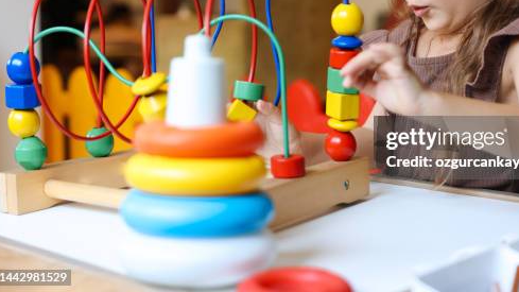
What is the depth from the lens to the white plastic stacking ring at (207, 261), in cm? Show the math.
Opposite edges: (119, 251), (275, 256)
True size parallel to the image plane ~ 9.6 cm
Apparent size = sqrt((275 - 119)**2 + (256 - 251)**2) = 156 px
Focal length ~ 720 px
Depth = focal length * true size / apparent size = 720 * 9.6 / 156 = 44.3 cm
